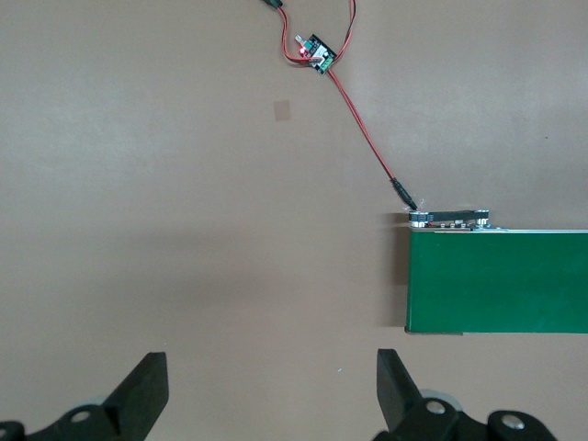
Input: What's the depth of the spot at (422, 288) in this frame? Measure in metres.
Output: 0.509 m
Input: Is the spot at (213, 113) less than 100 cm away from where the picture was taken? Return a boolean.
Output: True
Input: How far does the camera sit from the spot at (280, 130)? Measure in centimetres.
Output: 55.1 cm
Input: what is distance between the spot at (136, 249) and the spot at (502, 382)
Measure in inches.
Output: 25.7 in
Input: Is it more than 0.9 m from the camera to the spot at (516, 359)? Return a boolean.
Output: False
